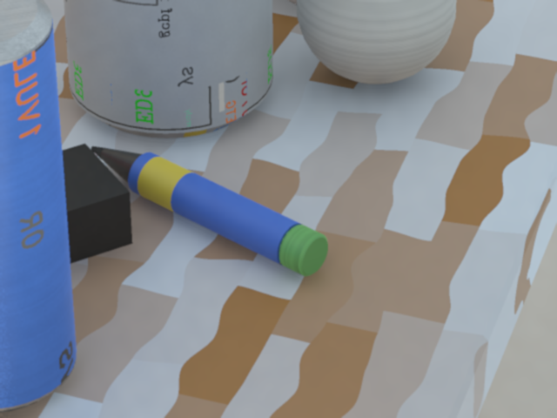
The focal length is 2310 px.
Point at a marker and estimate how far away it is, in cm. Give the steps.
Position in the image: (219, 209)
Edge pixels: (198, 223), (217, 184)
Size in the image = sqrt((217 - 198)^2 + (223 - 184)^2) = 43 px
Actual size ≈ 1.5 cm
Depth = focal length * actual size / size in the image = 2310 * 1.5 / 43 = 80.6 cm
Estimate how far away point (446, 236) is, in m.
0.813
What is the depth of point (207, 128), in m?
0.860
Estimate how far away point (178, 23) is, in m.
0.832
